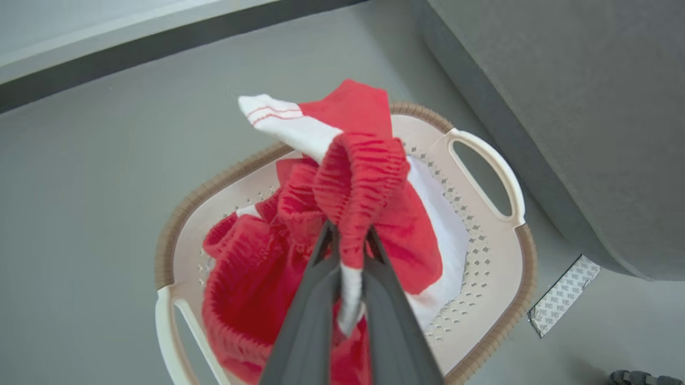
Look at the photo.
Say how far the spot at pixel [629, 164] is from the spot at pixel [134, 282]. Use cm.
Around 57.4 cm, point to point.
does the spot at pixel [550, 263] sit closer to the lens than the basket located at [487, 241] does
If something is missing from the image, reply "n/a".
no
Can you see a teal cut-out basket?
no
